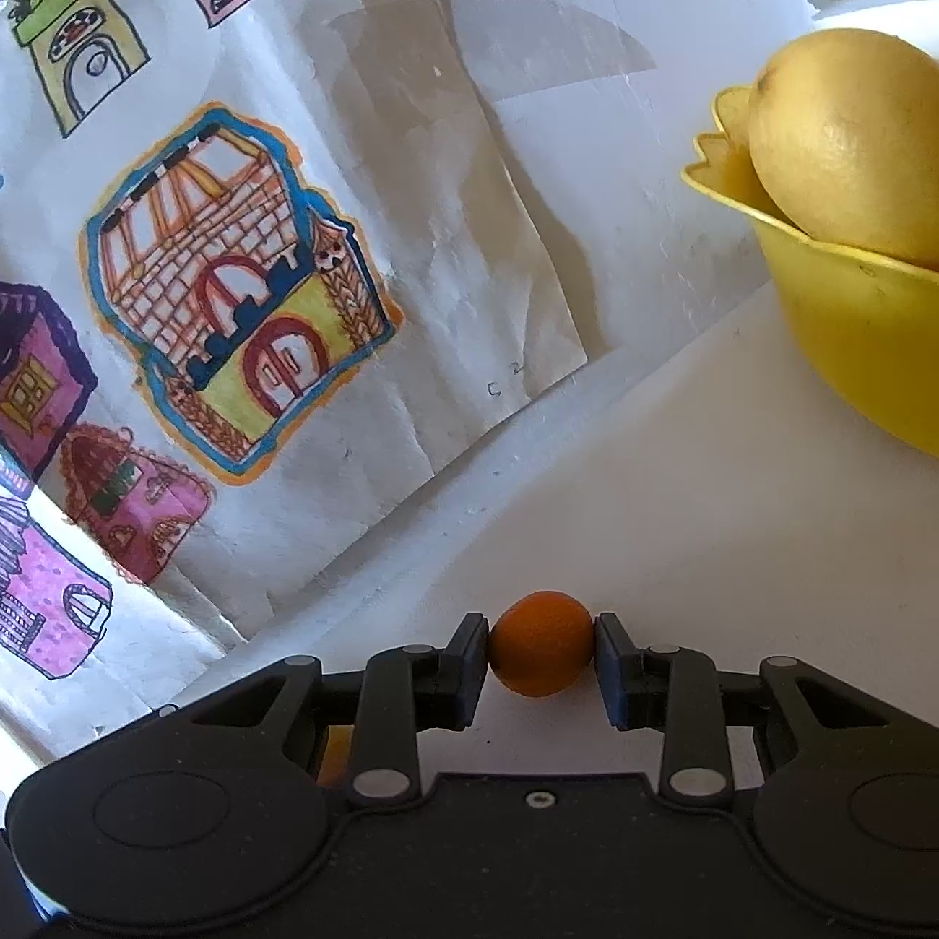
Query: Quick one: the small orange @ <540, 647> wider than 6.7 cm? Yes or no?
Result: no
Query: What vertical direction in the picture is the small orange @ <540, 647> from the large yellow fruit @ <873, 148>, up or down?
Result: down
Query: The small orange @ <540, 647> is fixed in place; which horizontal direction should the large yellow fruit @ <873, 148> be shifted to reach it?
Result: left
